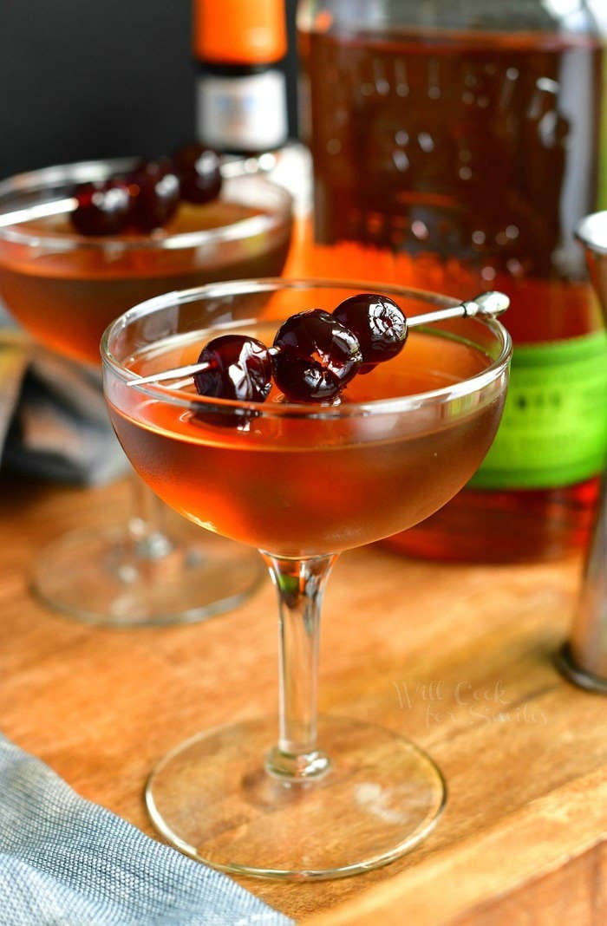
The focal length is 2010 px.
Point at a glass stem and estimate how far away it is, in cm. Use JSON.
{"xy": [298, 664], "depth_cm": 47.9}
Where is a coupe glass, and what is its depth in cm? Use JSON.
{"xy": [301, 538], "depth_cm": 43.1}
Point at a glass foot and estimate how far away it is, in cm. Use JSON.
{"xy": [296, 812], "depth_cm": 47.5}
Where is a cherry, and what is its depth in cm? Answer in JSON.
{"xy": [314, 356], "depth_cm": 42.7}
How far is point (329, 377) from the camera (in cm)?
42.9
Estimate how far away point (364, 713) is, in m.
0.52
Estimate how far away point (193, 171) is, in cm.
57.5
